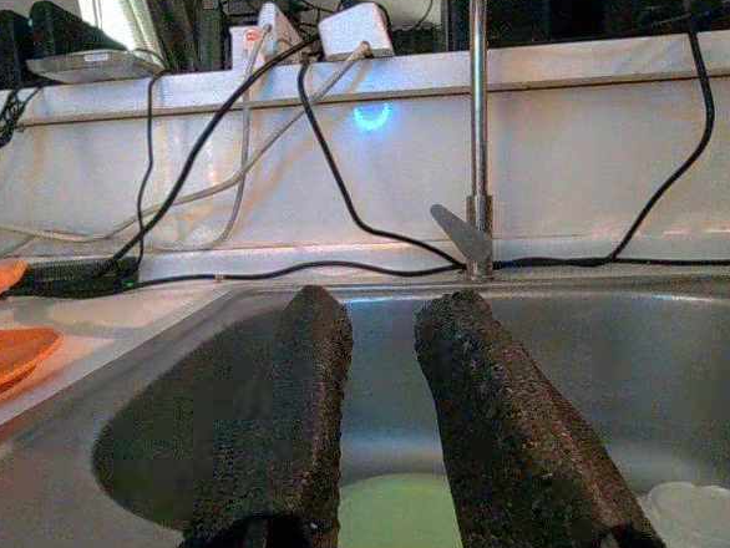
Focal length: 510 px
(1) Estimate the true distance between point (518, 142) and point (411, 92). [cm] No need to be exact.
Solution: 13
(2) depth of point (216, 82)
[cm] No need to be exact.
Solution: 54
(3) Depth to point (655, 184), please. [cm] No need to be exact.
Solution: 54
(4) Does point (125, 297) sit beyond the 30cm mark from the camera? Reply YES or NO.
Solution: YES
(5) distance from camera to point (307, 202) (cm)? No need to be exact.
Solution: 58
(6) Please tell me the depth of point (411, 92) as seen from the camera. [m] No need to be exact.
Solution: 0.54
